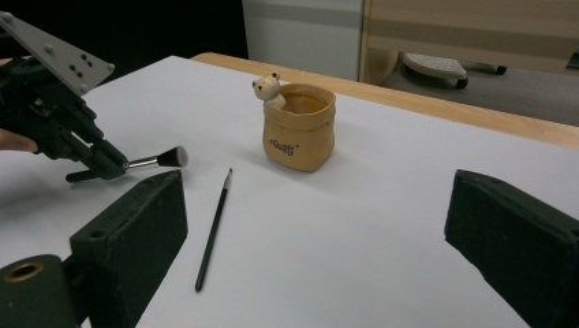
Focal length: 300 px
- measured depth of the point at [449, 69]: 1.741 m
- camera range to the point at [448, 263]: 0.240 m
- relative depth the point at [522, 82] wrt the point at [501, 23]: 0.603 m
- camera depth of the point at [260, 220]: 0.290 m
- depth of the point at [208, 196]: 0.321 m
- the point at [66, 30] depth estimate: 1.139 m
